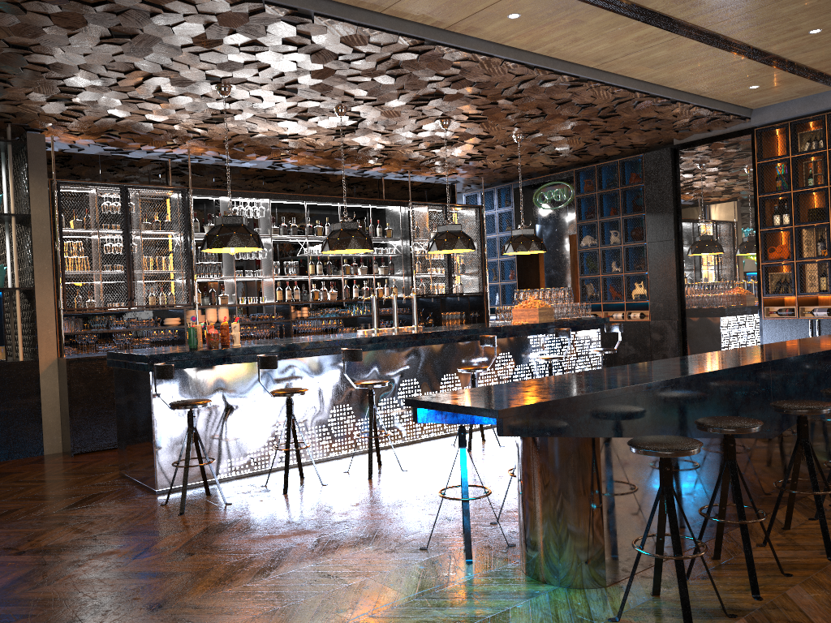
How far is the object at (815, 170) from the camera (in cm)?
890.2
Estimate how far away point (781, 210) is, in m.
9.341
